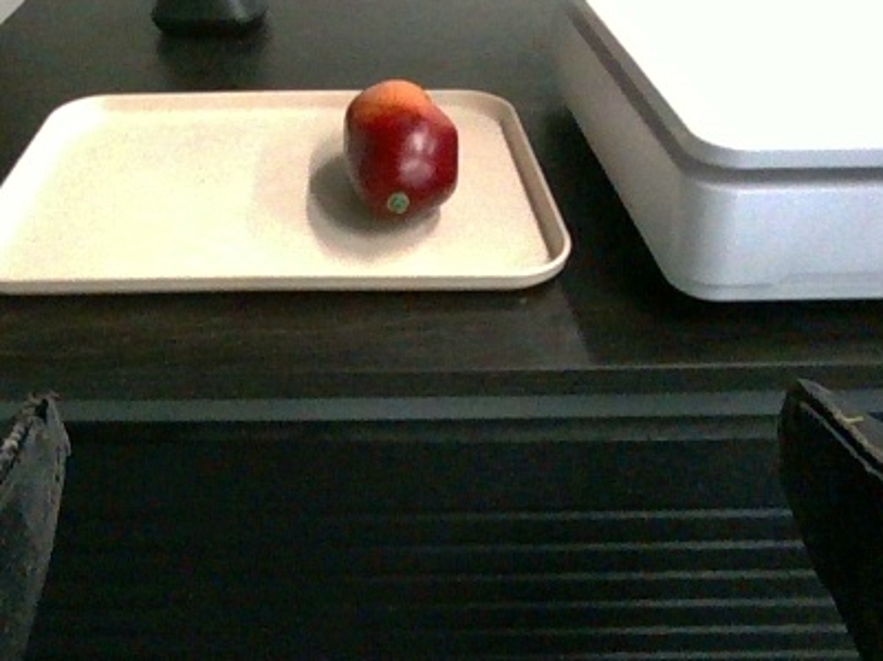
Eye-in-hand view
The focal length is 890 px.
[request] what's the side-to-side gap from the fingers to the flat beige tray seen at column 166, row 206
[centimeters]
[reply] 9.9 cm to the left, approximately.
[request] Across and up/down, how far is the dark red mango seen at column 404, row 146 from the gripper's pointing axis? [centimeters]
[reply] It's 3.0 cm to the right and 12.3 cm down.
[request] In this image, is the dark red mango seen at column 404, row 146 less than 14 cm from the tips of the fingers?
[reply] No
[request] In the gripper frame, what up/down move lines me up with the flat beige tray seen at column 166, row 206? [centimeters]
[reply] Go 17.3 cm down.
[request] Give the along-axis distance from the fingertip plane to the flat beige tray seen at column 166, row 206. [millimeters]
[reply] 356 mm along the approach axis.
